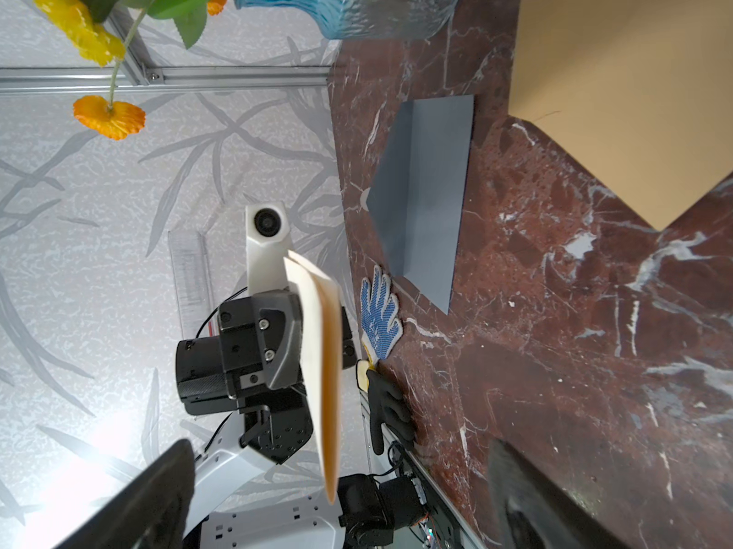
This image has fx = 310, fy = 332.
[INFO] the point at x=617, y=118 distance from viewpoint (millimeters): 193
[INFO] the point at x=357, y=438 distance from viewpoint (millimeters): 824
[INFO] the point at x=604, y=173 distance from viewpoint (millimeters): 204
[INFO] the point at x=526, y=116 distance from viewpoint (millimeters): 240
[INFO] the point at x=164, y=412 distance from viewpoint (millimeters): 667
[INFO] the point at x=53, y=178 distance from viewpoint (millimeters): 568
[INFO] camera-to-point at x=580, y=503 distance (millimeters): 256
